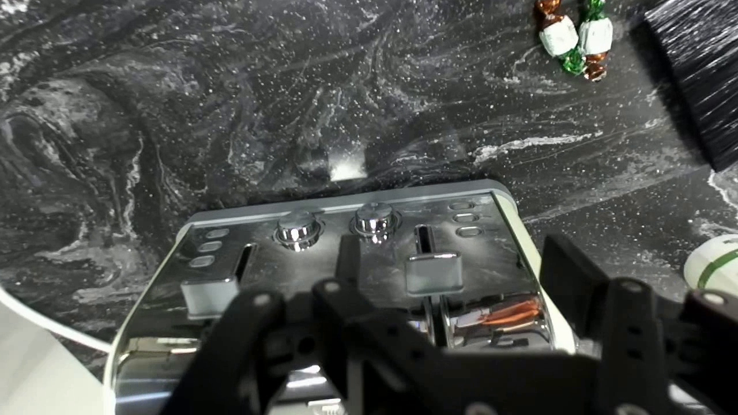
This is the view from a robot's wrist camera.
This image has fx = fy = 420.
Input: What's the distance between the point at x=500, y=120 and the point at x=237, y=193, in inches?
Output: 8.3 inches
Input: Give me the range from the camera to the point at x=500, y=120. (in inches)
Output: 12.5 inches
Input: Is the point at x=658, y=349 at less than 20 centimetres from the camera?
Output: Yes
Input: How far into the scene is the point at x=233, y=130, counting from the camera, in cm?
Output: 31.5 centimetres
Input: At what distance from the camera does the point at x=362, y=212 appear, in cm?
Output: 29.1 centimetres
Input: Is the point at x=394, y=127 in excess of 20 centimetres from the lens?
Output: Yes
